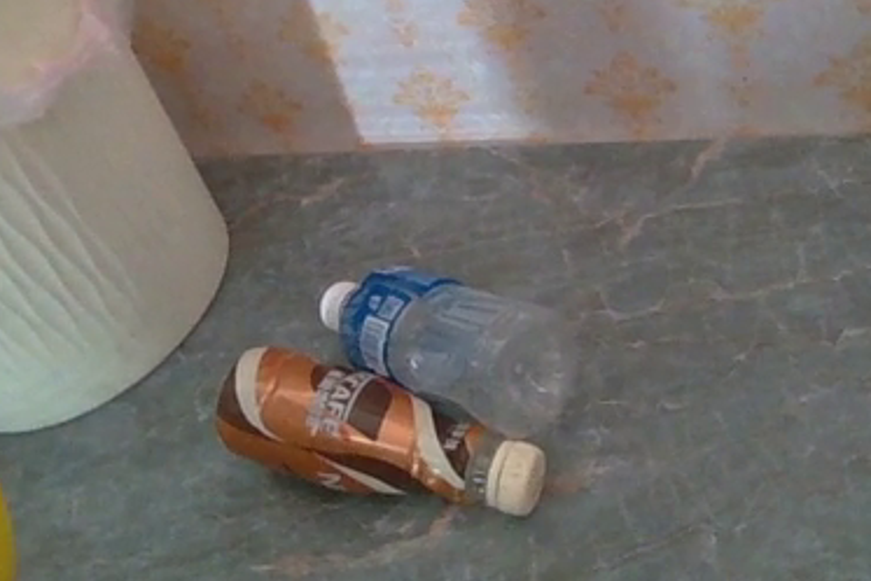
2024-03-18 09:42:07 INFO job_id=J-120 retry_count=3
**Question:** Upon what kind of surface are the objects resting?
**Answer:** The objects are resting on a grey-green surface with a veined, marble-like pattern.

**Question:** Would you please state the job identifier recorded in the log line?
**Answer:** The job identifier recorded in the log line is J-120.

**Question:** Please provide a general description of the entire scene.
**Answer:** Two plastic bottles lie on their sides on a grey-green, marble-patterned surface, one clear with a blue label and the other in a brown and copper-coloured wrapper. A pale bin-like container with a thin liner stands at the left, and a wall with an orange floral pattern is visible behind them.

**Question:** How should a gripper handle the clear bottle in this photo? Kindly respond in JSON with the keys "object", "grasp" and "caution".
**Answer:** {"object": "clear plastic bottle", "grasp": "close the jaws across the body, on opposite sides", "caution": "use light force, as thin plastic may deform, and avoid disturbing the neighbouring bottle"}

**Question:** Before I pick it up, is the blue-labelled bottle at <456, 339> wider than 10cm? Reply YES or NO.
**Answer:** NO

